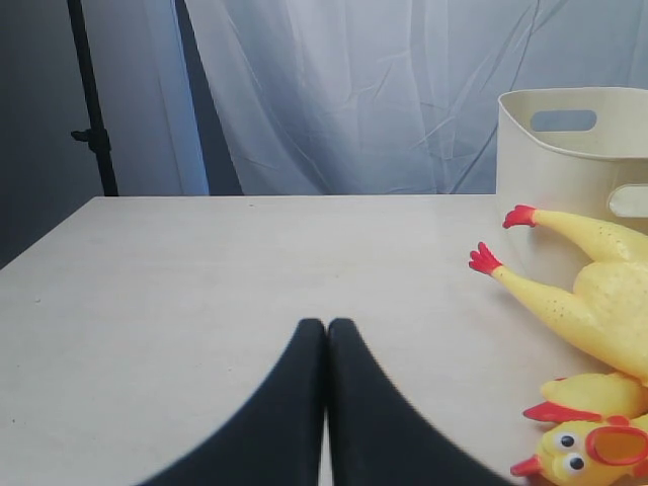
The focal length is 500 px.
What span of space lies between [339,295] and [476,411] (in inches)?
6.84

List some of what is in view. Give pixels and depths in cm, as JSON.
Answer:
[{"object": "dark stand", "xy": [89, 101], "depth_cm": 79.1}, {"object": "cream bin", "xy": [567, 152], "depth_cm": 39.4}, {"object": "chickens", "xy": [587, 305], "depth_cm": 34.1}]

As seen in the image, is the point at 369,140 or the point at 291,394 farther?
the point at 369,140

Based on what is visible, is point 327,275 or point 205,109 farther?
point 205,109

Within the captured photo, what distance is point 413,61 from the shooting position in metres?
0.765

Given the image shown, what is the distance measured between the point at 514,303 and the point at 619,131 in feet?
0.924

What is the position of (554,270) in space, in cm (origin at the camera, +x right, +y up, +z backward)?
(20.7, -4.6, -44.9)

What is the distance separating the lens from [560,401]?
0.319 meters

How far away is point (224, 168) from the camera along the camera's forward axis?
3.441 ft

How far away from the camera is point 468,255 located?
54.0 cm

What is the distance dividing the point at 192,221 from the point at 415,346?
0.360 metres

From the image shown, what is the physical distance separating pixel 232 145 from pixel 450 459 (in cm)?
93.6

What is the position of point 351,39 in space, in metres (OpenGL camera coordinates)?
(0.044, 0.279, -0.776)

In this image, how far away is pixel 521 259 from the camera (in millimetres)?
500

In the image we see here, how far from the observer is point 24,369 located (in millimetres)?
417

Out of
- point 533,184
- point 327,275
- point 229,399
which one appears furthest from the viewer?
point 327,275

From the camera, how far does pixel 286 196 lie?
0.710 m

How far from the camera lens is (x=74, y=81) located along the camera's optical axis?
39.56 inches
